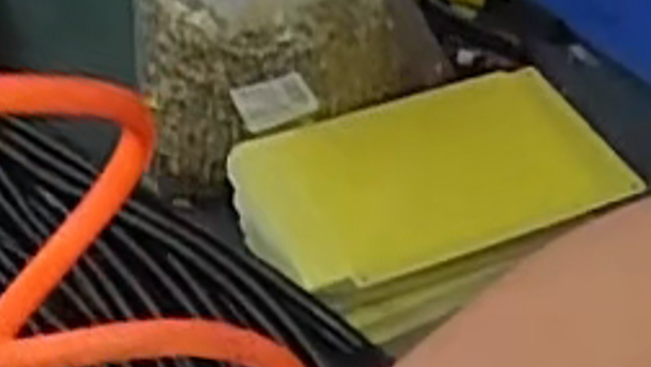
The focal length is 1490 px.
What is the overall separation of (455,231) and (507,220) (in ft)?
0.115

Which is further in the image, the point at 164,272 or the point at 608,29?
the point at 608,29

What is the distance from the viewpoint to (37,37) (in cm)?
93.2

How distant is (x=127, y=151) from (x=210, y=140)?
427 mm

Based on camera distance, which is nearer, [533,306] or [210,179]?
[533,306]

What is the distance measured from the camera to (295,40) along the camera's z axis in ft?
2.436

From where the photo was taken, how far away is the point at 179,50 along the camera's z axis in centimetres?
76.8

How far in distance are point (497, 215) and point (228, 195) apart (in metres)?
0.146

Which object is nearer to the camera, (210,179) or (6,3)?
(210,179)

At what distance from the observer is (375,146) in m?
0.768

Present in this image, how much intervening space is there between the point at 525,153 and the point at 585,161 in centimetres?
3.2

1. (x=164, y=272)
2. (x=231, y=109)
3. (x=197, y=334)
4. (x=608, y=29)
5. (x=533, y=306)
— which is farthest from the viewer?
(x=608, y=29)

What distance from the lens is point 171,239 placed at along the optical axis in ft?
2.293

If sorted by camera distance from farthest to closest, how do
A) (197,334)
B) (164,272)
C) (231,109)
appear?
(231,109)
(164,272)
(197,334)

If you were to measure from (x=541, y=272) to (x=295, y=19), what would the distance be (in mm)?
373

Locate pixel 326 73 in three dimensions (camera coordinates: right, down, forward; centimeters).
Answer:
(0.1, -5.6, 76.0)

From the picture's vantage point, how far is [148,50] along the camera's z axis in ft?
2.576

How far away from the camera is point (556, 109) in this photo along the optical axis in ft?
2.537

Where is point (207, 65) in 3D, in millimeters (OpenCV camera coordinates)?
(-59, -59, 755)

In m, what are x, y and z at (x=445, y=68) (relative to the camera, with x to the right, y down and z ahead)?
(0.072, -0.069, 0.888)

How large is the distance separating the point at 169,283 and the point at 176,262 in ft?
0.037

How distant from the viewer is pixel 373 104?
80.1 centimetres

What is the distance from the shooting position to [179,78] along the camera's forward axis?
0.769 meters
